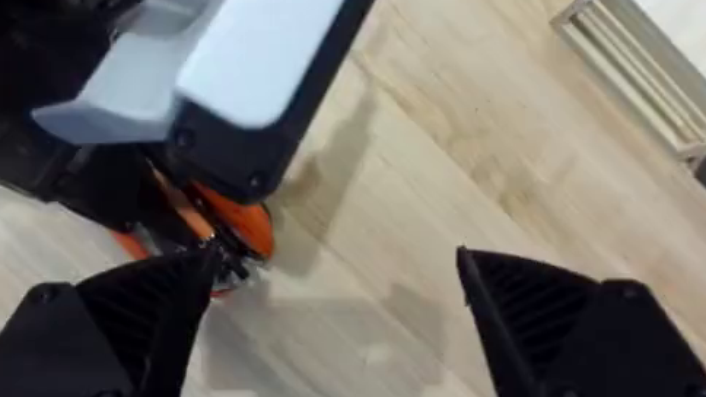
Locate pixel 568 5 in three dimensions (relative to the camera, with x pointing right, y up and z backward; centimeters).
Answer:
(20.5, 18.5, -52.2)

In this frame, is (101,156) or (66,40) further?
(101,156)

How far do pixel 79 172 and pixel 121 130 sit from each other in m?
0.075

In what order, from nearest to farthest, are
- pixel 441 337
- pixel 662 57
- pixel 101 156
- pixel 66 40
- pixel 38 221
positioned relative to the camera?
pixel 66 40 → pixel 101 156 → pixel 38 221 → pixel 441 337 → pixel 662 57

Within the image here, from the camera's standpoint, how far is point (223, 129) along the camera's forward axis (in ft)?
0.401

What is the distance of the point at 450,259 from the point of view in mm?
467

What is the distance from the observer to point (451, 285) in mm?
464

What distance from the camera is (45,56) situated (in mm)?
178

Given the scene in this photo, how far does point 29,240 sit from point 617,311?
1.368ft

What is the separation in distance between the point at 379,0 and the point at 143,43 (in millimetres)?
362

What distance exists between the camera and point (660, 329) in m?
0.122

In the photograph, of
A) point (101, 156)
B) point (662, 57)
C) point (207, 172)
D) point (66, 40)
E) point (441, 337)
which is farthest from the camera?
point (662, 57)

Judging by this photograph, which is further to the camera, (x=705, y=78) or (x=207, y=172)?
(x=705, y=78)

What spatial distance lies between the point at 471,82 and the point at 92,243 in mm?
352

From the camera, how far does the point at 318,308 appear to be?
1.442 feet

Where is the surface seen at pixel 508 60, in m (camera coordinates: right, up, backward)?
(0.143, 0.127, -0.502)

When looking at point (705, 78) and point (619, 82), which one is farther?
point (619, 82)

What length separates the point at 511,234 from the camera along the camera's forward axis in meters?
0.480

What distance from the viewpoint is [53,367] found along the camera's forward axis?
11.2 centimetres

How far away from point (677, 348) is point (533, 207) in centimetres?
38.3

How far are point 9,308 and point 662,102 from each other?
0.586 metres

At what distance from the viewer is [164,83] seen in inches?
5.84

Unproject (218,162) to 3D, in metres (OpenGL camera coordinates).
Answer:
(-0.031, 0.008, -0.122)
